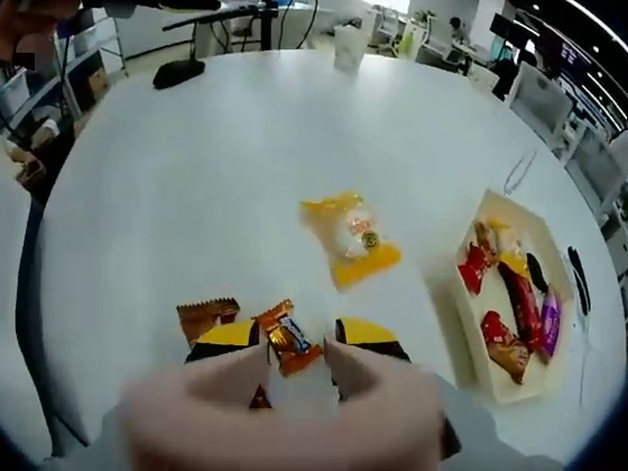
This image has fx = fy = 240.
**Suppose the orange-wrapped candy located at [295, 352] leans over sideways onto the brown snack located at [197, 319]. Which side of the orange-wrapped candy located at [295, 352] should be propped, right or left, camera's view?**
Left.

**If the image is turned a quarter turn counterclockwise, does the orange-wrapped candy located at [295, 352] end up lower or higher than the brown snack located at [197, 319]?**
Higher.

